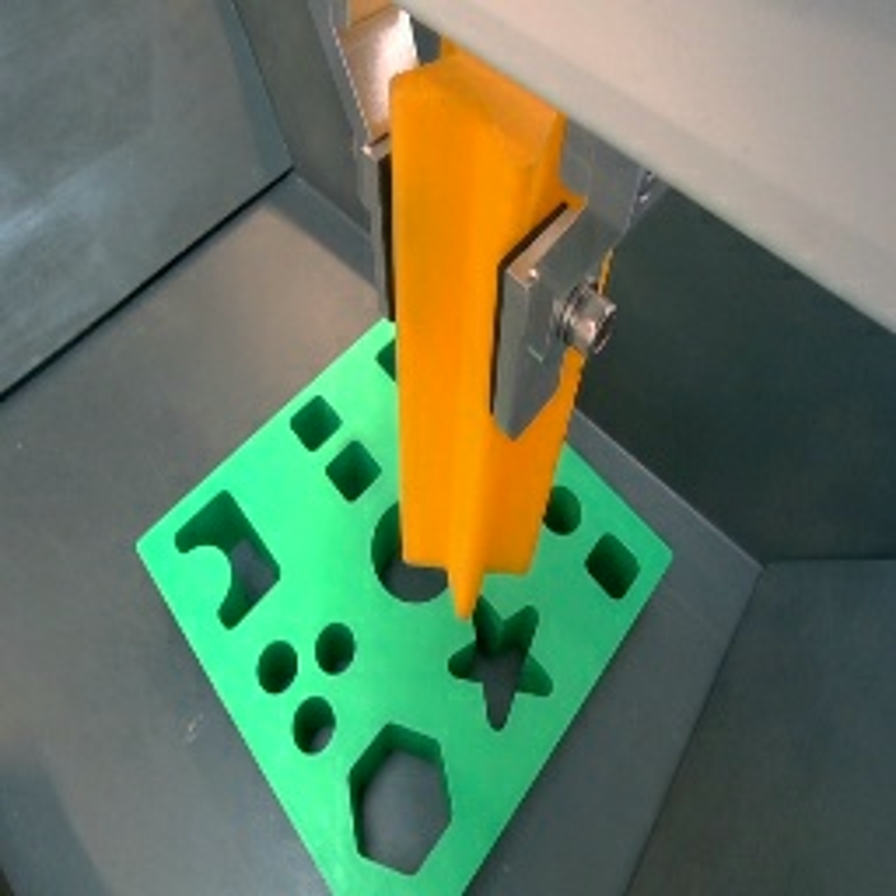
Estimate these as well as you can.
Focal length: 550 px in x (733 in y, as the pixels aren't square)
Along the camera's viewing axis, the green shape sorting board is 0.324m out.
